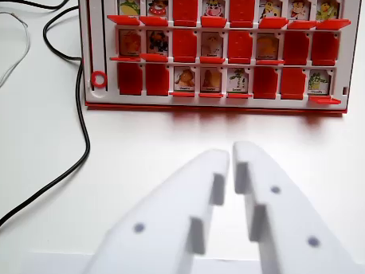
1. Compared to 1cm, is the eighth at pixel (319,82) wider?
yep
2. Please compute the straight-line distance between the eighth at pixel (319,82) and the red flap board at pixel (216,105). Use cm. Number only.
12.4
